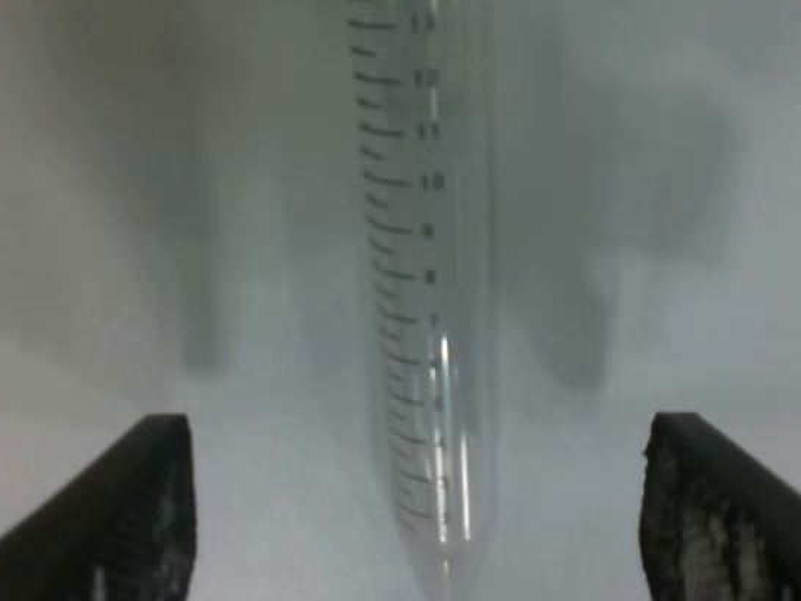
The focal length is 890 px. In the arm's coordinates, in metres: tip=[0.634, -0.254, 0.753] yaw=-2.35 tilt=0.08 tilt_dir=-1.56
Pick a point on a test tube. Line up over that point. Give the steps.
Test tube: at (418, 263)
Going straight down, the gripper lands at: (403, 384)
Gap right in the picture ≈ 0.003 m
Gap up in the picture ≈ 0.021 m
Picture right, in the arm's axes = (cos(yaw), sin(yaw)) = (cos(-2.35), sin(-2.35)) = (-0.703, -0.711)
Picture up, in the arm's axes = (-sin(yaw), cos(yaw)) = (0.711, -0.703)
Move = gap right * picture right + gap up * picture up = 0.003 * (-0.703, -0.711) + 0.021 * (0.711, -0.703) = (0.013, -0.017) m
Target = tip + move = (0.634, -0.254) + (0.013, -0.017) = (0.647, -0.271) m
Distance to move = sqrt(0.013^2 + (-0.017)^2) = 0.021 m
Lined up already (within 0.02 m)? 0.021 >= 0.02, so no
